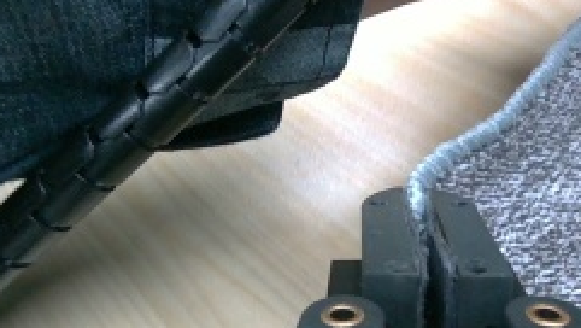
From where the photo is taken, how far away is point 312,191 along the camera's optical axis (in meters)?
0.170

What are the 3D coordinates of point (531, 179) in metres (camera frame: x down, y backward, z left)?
(0.004, -0.128, -0.062)

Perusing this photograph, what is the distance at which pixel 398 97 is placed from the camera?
197 mm

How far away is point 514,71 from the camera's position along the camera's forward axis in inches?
7.89

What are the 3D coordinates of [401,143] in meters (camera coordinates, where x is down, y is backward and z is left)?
(-0.007, -0.181, -0.039)

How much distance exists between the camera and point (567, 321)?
0.205 ft

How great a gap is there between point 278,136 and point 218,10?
85mm

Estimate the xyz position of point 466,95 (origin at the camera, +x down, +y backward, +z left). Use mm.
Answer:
(-26, -194, -67)

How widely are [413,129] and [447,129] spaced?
0.012 m

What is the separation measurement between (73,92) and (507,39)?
172 millimetres

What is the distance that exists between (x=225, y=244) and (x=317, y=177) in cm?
3.7

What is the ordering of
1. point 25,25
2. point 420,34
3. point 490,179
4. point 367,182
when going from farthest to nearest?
point 420,34, point 367,182, point 490,179, point 25,25

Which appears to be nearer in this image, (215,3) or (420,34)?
(215,3)

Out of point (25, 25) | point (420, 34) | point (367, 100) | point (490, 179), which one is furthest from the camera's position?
point (420, 34)

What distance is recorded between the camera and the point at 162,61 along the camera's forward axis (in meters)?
0.111

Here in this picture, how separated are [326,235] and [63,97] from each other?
79mm

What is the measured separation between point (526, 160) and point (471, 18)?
0.370ft

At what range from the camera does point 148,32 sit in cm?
11.3

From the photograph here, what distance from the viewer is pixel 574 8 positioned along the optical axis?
225 mm

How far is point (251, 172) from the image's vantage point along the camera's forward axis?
0.179 meters

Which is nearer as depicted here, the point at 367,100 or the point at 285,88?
the point at 285,88

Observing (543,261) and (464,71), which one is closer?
(543,261)

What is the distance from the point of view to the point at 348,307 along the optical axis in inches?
2.76
